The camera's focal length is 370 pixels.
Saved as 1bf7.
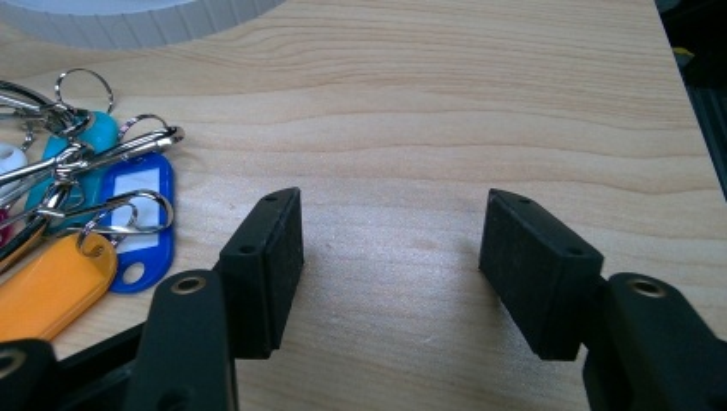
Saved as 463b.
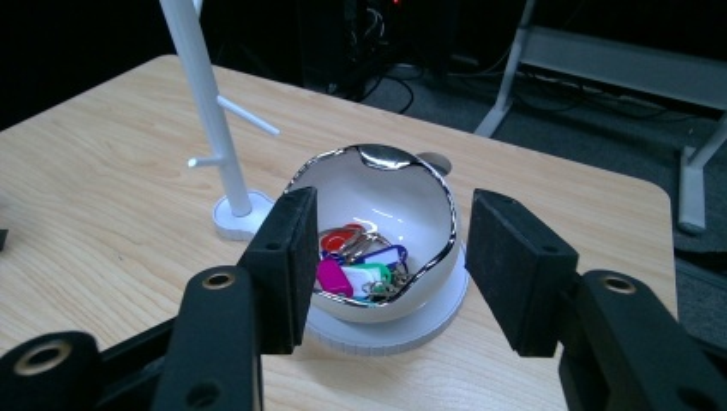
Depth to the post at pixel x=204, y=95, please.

28.1 cm.

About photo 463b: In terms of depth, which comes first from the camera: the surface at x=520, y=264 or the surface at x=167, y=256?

The surface at x=520, y=264.

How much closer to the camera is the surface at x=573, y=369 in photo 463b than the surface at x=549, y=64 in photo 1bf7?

8.0 cm.

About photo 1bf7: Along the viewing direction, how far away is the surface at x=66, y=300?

9.5 cm.

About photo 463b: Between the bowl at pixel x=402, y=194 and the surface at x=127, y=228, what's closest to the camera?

The bowl at pixel x=402, y=194.

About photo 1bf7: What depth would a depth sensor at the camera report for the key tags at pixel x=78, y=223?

10.7 cm.

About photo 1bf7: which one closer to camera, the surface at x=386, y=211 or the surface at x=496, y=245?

The surface at x=496, y=245.

